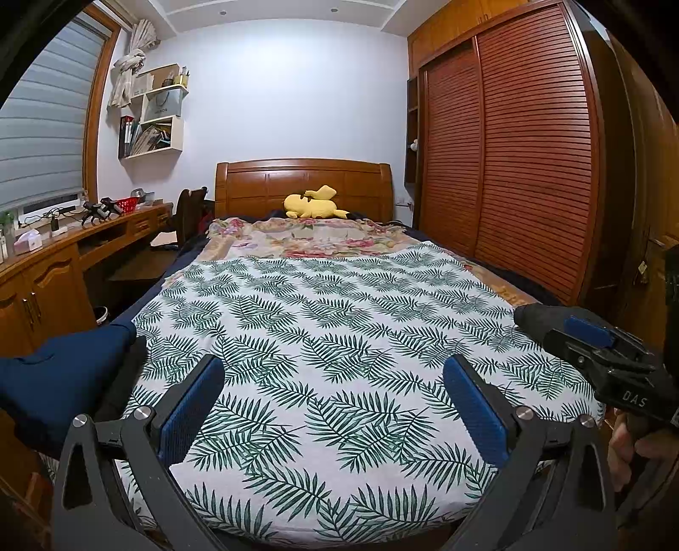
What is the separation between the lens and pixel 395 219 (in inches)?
89.75

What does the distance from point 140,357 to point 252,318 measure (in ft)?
1.018

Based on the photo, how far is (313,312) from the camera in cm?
72.3

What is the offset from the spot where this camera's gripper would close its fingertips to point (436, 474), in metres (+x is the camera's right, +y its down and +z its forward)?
(0.143, 0.224, 0.142)

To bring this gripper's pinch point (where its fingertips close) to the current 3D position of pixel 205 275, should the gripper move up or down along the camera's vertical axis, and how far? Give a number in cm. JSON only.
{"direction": "up", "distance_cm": 7.7}

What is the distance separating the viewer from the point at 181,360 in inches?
18.79

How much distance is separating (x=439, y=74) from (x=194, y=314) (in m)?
2.023

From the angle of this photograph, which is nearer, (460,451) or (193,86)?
(460,451)

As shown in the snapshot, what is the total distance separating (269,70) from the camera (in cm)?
161.6

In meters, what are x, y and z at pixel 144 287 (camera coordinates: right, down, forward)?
(-0.997, 0.006, 1.134)

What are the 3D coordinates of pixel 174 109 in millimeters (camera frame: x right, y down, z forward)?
(-1231, -1375, 1417)

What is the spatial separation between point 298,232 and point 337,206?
0.580 metres

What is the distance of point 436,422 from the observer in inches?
14.35

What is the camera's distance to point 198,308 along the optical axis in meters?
0.697

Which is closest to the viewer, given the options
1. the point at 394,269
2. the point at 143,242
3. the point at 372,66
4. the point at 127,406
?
the point at 127,406

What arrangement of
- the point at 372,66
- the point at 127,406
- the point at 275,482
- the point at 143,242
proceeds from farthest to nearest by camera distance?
the point at 372,66 → the point at 143,242 → the point at 127,406 → the point at 275,482

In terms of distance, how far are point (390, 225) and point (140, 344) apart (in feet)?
5.976

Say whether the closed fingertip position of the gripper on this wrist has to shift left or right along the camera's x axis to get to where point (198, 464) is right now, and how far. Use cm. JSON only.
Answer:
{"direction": "left", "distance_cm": 18.2}

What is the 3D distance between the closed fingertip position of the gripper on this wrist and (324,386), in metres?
0.357

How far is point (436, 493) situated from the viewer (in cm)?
24.4

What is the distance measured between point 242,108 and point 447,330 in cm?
217.3

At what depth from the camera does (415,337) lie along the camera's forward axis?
616 mm

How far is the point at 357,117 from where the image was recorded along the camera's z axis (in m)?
1.918

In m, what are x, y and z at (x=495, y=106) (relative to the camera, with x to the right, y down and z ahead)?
(0.811, -0.897, 0.895)

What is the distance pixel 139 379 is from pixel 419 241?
1.367m

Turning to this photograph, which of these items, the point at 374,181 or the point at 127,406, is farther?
the point at 374,181
